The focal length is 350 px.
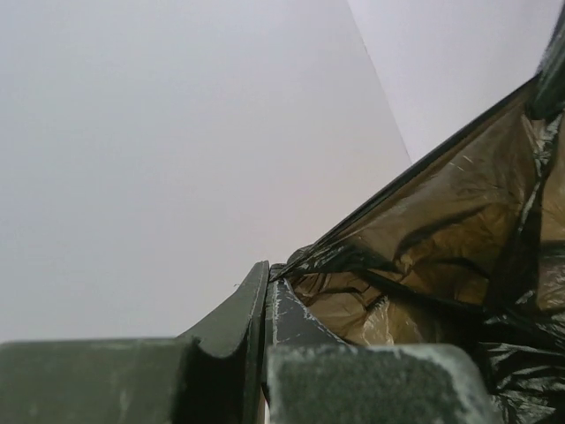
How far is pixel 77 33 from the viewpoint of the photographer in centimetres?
32.4

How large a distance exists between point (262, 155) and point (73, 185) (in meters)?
0.241

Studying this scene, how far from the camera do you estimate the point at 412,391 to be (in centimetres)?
3.1

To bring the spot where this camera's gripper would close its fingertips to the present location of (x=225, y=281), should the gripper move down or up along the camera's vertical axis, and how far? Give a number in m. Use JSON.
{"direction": "down", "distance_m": 0.062}

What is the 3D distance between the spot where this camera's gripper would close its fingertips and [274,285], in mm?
33

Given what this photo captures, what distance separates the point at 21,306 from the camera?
299mm

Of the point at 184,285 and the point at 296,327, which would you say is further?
the point at 184,285

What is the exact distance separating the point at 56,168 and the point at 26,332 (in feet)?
0.490

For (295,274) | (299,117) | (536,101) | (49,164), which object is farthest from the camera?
(299,117)

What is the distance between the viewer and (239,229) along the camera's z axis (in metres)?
0.462

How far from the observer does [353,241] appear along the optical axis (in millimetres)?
141

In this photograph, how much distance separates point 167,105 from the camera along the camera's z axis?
39.0 cm

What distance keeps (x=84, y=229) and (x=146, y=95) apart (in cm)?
15.6

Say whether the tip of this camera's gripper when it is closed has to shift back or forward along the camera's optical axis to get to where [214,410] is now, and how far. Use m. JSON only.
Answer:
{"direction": "back", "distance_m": 0.098}

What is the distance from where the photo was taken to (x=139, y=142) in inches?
14.47

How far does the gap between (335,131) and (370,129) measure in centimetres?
11.5

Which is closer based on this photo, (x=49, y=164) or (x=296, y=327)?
(x=296, y=327)

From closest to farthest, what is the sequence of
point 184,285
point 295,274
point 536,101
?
point 295,274
point 536,101
point 184,285

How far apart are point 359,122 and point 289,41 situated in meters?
0.209

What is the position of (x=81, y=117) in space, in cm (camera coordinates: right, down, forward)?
(-19.9, -9.4, 32.9)

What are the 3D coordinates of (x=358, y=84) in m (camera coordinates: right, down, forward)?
(0.135, -0.249, 0.654)

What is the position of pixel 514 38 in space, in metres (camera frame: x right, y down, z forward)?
(0.358, -0.280, 0.539)

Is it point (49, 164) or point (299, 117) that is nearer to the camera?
point (49, 164)

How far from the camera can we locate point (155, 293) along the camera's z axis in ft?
1.257

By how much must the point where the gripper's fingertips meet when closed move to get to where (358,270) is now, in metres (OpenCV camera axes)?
(0.038, -0.001, -0.003)

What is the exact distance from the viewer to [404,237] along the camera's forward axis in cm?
15.6

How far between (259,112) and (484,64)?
0.411 m
